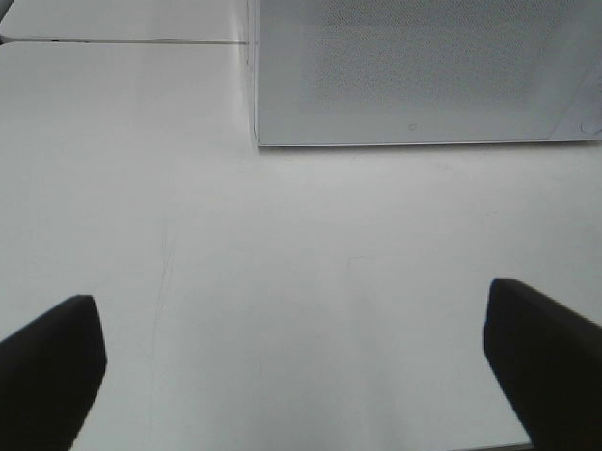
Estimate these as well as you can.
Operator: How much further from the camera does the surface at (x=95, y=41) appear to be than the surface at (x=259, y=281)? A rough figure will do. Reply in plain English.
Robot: It's 0.23 m farther away.
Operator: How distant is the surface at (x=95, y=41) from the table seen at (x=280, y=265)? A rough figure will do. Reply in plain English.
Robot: Just about 0.46 m.
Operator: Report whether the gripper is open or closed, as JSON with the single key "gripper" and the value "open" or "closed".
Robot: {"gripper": "open"}
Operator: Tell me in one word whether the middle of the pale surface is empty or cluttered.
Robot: Empty
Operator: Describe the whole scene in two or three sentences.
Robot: A smooth, pale grey-white surface fills most of the view. A flat grey panel with straight edges extends in from the top, right of centre. Two dark gripper fingers show at the lower left and lower right.
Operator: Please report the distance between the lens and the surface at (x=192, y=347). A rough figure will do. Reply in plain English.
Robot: Depth: 0.39 m.
